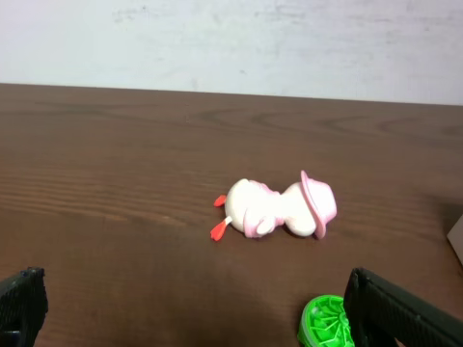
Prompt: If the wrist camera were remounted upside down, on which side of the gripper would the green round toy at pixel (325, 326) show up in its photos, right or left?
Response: left

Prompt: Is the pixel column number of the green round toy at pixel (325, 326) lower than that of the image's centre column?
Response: no

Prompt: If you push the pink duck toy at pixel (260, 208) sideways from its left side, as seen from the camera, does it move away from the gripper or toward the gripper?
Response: away from the gripper

